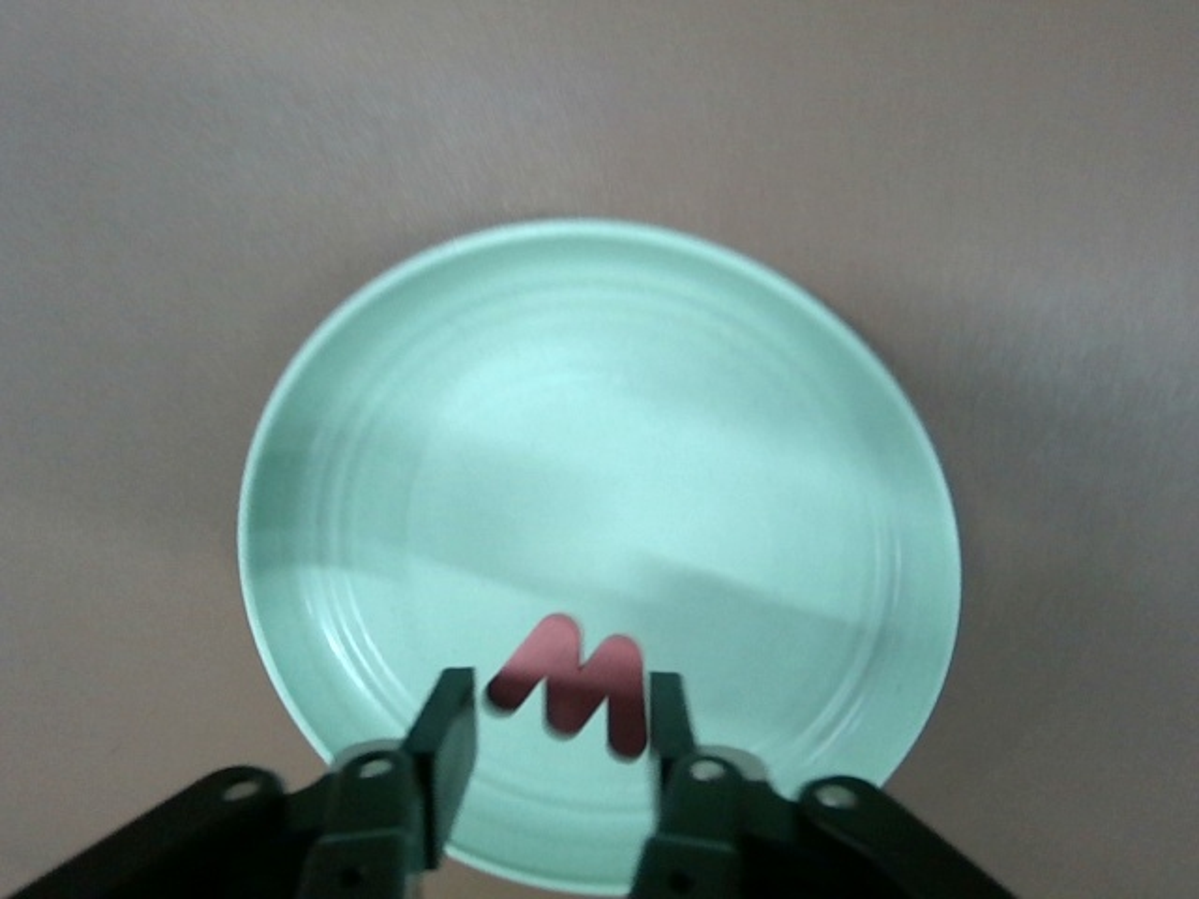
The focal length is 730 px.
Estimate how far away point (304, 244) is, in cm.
21.1
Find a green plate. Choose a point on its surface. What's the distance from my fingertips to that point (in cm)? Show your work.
Where the fingertips would meet: at (559, 732), depth: about 16.4 cm
Green plate: at (596, 422), depth: about 21.1 cm
Ahead = object depth - fingertip depth = 21.1 - 16.4 = 4.7 cm
Right of the fingertips: about 0.8 cm
Down from the fingertips: about -7.2 cm
Total distance = sqrt(ahead^2 + right^2 + down^2) = sqrt(4.7^2 + 0.8^2 + (-7.2)^2) = 8.6 cm
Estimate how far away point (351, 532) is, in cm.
22.6
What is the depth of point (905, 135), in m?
0.19
